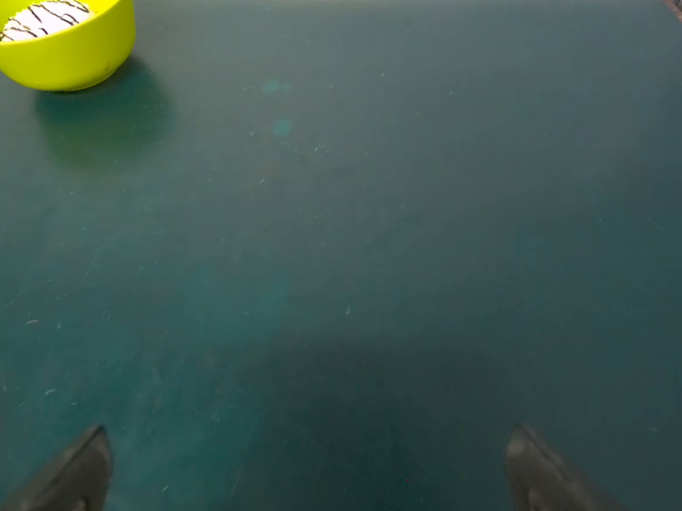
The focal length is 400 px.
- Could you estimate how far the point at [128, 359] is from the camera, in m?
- Approx. 0.170 m
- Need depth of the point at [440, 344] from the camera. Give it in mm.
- Approx. 182 mm
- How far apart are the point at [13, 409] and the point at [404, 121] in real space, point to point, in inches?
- Approx. 9.9 in
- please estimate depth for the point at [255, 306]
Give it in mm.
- Approx. 187 mm
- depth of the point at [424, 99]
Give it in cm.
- Approx. 27.5 cm
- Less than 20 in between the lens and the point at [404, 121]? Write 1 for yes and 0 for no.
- 1
